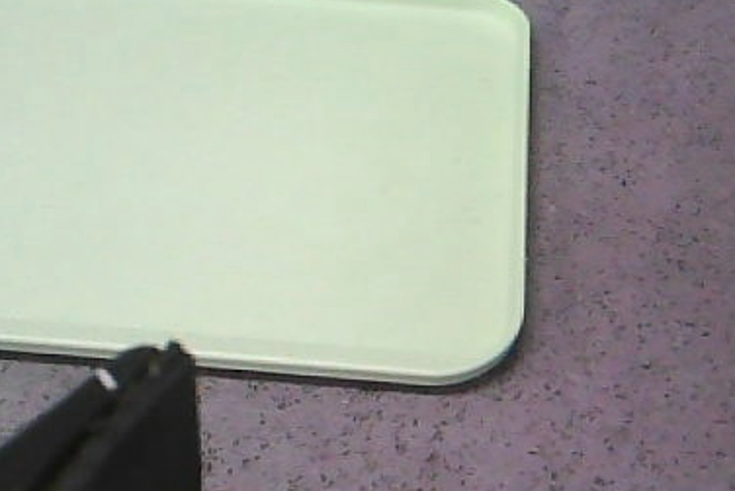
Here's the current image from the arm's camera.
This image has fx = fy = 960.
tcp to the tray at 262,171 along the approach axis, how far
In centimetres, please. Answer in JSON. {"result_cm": 29.8}
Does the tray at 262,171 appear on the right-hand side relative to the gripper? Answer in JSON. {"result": false}
